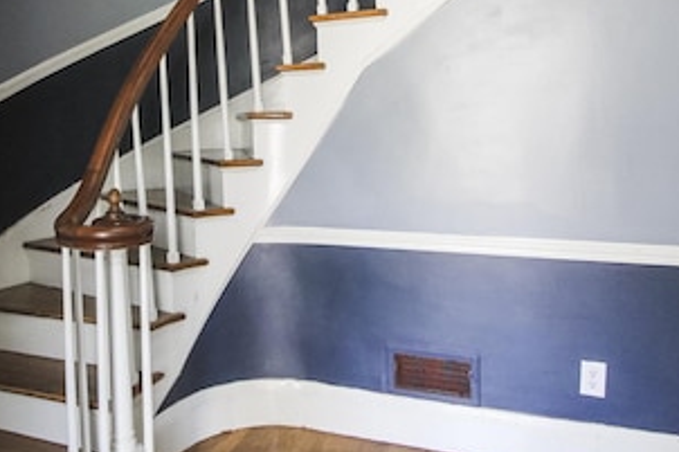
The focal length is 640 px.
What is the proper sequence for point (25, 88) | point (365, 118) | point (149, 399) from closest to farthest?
point (149, 399) < point (365, 118) < point (25, 88)

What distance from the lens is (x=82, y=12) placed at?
2.76 m

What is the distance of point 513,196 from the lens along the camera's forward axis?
2166 mm

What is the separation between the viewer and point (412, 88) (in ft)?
7.10

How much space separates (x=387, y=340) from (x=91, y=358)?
103 cm

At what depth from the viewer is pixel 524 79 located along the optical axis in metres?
2.07

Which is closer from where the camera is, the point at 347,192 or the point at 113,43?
the point at 347,192

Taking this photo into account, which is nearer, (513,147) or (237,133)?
(513,147)

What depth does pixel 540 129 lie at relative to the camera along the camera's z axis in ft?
6.88

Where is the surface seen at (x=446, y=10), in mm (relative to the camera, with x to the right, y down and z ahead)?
(346, -722, 2079)

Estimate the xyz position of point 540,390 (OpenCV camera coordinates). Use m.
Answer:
(0.63, 0.51, 2.26)

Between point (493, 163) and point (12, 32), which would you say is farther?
point (12, 32)

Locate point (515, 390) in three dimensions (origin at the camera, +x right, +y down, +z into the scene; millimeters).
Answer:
(561, 518, 2287)

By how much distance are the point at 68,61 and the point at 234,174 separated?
114 cm

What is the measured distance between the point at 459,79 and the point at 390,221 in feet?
1.77

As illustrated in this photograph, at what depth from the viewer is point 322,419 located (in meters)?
2.50

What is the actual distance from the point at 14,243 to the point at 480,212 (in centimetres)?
191

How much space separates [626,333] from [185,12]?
5.65ft

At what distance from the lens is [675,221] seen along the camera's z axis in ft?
6.78

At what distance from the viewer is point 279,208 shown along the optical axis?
7.76 feet

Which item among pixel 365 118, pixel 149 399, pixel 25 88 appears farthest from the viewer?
pixel 25 88

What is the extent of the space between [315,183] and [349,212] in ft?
0.52

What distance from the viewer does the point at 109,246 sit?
5.17 ft
